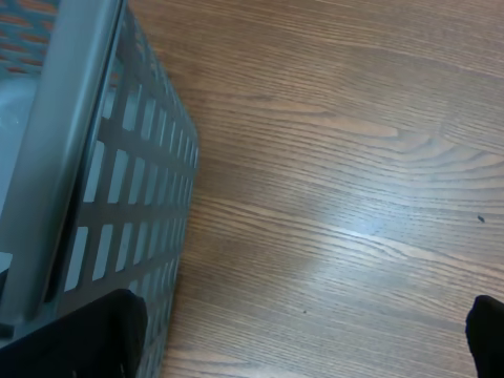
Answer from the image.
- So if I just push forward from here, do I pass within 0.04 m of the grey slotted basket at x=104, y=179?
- No
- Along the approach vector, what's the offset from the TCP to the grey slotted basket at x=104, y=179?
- 58 mm or so.
